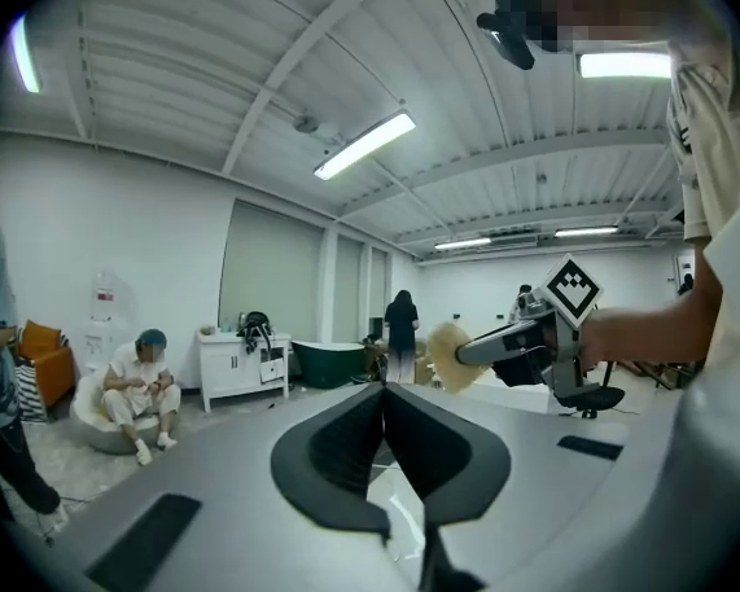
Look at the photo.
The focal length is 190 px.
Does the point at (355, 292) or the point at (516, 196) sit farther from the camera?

The point at (355, 292), I'd say.

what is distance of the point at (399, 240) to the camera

About 4.32 meters.

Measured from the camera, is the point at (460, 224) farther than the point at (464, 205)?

yes

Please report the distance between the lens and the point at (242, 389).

The camera is 1.84 meters from the point at (242, 389).

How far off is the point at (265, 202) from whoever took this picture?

Around 2.48 meters.

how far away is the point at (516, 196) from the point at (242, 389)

About 4.47 meters.

